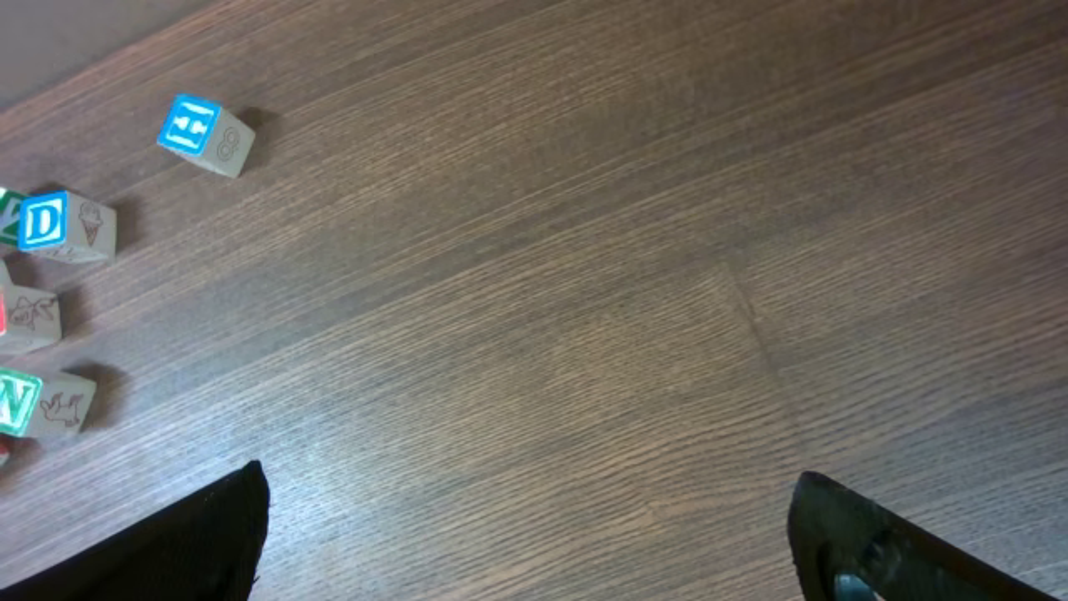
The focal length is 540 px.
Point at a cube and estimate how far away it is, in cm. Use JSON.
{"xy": [206, 136], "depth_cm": 28.6}
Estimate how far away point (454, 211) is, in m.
0.289
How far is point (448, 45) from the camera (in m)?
0.310
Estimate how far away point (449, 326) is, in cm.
27.6
